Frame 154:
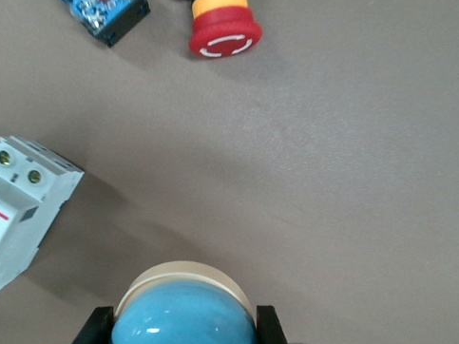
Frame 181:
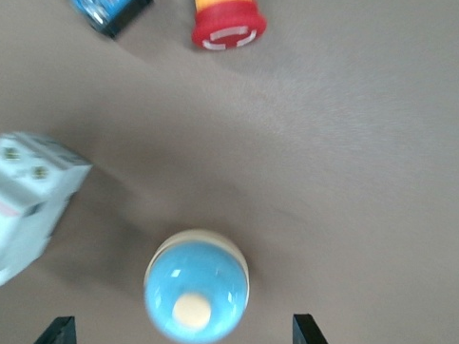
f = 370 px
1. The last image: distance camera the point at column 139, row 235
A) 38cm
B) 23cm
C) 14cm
B)
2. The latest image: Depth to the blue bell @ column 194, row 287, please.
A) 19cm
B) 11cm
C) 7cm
A)
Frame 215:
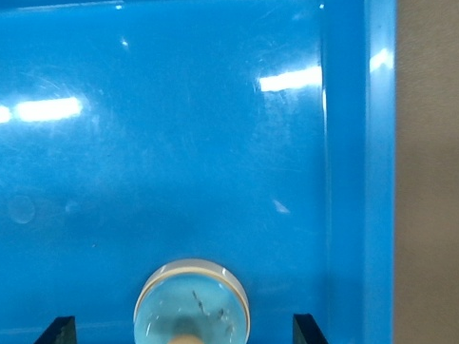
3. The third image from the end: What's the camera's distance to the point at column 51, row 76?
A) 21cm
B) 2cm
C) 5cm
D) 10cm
A)
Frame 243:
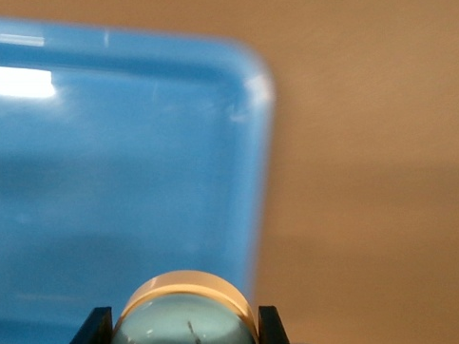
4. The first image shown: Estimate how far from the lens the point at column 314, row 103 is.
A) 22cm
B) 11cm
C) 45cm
A)
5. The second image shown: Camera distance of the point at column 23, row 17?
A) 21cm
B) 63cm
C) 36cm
A)
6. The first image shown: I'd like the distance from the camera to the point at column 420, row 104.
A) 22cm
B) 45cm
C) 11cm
A)
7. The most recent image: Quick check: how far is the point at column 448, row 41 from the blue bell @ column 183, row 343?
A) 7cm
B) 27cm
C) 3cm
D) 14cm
B)
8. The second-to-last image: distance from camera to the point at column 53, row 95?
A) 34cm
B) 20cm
B)
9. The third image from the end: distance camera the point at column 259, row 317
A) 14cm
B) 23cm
B)
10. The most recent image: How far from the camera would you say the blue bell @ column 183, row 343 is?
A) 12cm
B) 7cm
A)
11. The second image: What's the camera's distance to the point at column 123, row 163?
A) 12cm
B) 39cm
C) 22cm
C)
